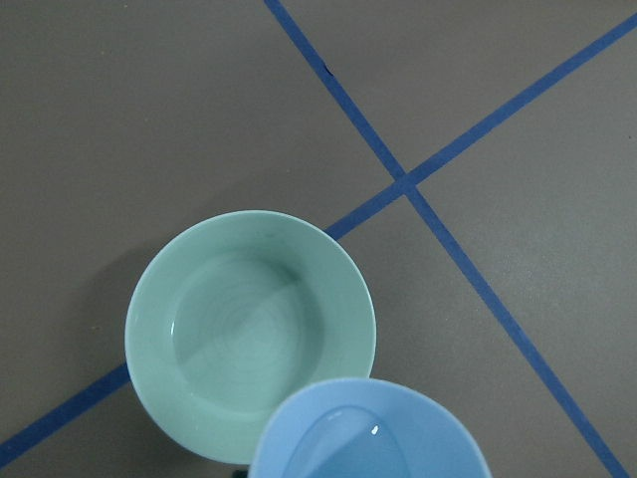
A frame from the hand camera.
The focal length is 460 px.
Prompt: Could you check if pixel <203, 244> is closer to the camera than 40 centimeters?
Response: yes

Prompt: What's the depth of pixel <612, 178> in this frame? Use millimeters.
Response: 346 millimeters

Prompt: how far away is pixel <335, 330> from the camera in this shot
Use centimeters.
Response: 26 centimeters

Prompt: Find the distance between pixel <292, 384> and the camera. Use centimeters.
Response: 26 centimeters

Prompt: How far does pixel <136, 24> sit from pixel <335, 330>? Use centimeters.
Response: 23 centimeters

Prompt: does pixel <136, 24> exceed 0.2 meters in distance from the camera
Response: yes

